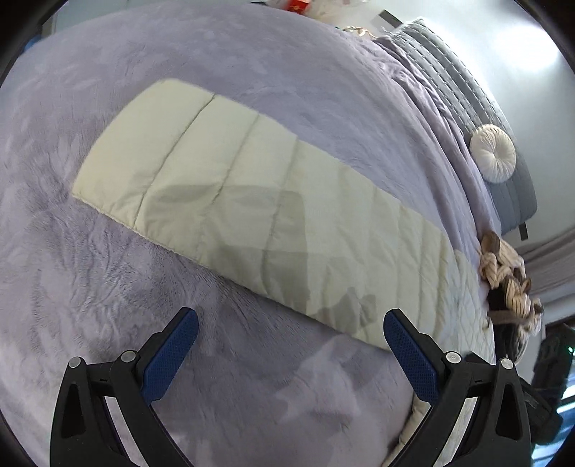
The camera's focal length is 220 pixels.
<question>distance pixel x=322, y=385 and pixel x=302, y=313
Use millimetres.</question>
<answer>51 mm</answer>
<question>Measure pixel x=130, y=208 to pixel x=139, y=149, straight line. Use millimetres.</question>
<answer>40 mm</answer>
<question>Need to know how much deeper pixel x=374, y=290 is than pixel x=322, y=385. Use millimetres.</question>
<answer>38 mm</answer>
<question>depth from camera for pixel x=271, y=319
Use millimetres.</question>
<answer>118 mm</answer>
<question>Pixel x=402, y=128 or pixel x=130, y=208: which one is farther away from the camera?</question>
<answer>Pixel x=402, y=128</answer>
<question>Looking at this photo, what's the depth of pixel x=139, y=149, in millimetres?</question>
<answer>100 mm</answer>
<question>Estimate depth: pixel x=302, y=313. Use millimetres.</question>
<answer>130 mm</answer>
